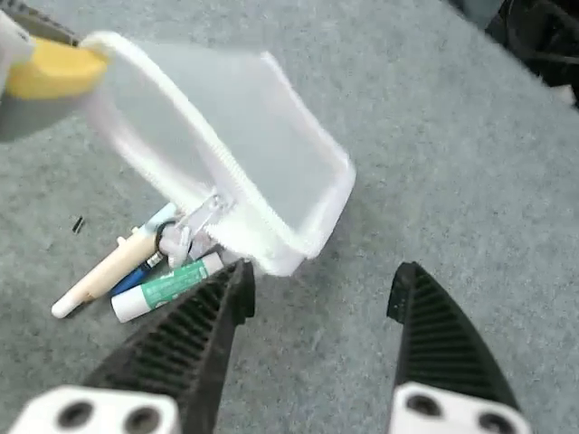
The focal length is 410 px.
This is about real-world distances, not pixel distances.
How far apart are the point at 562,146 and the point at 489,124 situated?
0.082m

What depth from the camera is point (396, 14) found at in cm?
41.7

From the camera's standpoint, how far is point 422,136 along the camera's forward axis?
38.7 cm

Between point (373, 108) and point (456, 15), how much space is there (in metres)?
0.153

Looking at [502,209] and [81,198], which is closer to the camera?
[81,198]

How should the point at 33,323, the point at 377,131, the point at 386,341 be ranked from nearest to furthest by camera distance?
the point at 33,323
the point at 386,341
the point at 377,131

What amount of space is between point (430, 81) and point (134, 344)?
0.394 meters

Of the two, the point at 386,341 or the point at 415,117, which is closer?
the point at 386,341

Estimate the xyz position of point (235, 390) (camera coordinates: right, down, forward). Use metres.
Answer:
(-0.036, 0.130, 0.301)

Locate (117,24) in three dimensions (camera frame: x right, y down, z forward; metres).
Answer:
(-0.145, -0.162, 0.355)

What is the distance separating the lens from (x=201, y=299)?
0.106 meters

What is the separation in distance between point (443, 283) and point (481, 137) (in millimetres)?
151

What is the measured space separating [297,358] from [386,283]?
96 mm

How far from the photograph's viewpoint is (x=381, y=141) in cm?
37.6

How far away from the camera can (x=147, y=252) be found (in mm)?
303

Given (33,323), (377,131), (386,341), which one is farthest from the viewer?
(377,131)

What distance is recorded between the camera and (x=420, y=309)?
105 millimetres

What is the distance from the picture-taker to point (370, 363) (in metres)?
0.324

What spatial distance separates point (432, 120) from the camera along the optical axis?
1.291 ft

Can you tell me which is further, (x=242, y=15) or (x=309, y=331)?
(x=242, y=15)

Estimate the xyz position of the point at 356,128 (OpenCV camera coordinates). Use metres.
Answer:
(0.066, -0.076, 0.375)

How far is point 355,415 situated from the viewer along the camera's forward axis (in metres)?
0.312

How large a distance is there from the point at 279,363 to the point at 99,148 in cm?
21.8
